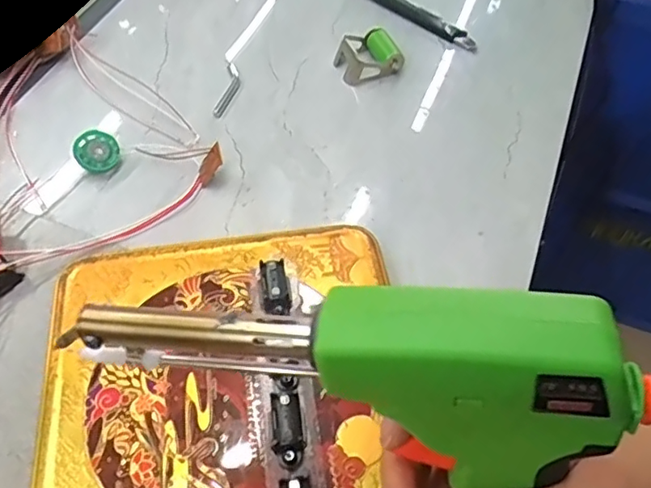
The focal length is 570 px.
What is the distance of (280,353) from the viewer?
6.75 inches

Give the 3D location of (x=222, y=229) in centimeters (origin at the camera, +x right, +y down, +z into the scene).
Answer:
(-6.7, -0.9, 37.2)

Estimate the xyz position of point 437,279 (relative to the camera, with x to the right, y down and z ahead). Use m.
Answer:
(0.072, 0.023, 0.364)

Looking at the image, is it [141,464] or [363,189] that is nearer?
[141,464]

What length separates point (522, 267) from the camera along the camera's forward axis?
36.2 cm

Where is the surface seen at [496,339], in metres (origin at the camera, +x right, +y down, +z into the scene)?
(0.044, 0.025, 0.148)

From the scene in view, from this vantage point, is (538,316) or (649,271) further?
(649,271)

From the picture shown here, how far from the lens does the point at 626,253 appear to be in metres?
1.07

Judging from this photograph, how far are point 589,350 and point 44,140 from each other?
39.6 centimetres

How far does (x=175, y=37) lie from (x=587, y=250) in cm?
88.9

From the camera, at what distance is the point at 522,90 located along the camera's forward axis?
45.1 cm

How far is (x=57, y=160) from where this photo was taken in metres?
0.40

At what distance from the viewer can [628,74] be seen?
0.79m

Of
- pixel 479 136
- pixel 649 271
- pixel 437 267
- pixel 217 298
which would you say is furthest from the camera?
pixel 649 271

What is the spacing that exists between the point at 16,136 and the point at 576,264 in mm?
1006

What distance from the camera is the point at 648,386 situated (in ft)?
0.53

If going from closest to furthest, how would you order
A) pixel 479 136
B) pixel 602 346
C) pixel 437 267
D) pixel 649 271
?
pixel 602 346 < pixel 437 267 < pixel 479 136 < pixel 649 271

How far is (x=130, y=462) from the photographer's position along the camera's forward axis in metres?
0.28

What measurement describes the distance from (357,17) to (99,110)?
22.7 cm

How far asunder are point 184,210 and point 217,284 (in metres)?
0.07

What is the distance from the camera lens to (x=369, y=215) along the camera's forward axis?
0.38 metres

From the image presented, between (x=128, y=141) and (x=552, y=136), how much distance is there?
0.31m

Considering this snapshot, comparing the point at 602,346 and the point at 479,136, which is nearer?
the point at 602,346
